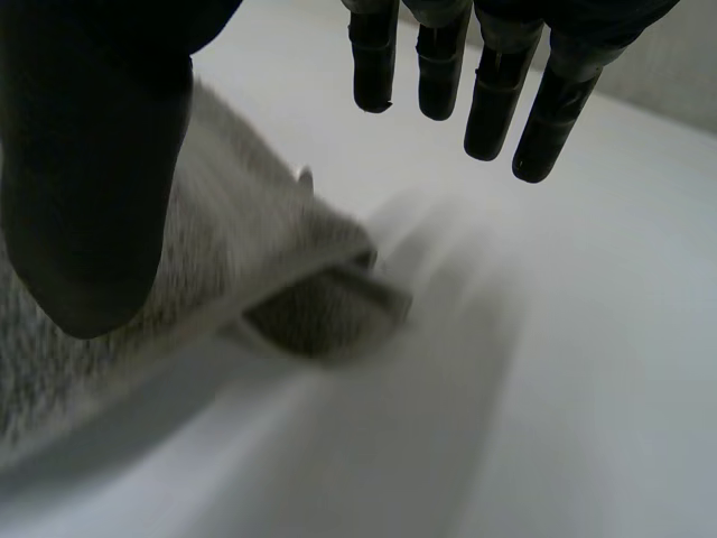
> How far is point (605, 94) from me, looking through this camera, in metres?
0.557
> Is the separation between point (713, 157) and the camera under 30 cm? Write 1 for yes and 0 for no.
0
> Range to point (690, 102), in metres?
0.522
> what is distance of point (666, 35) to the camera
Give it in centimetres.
50.5
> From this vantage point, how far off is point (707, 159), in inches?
18.3
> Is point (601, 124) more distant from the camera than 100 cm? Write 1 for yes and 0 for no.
0
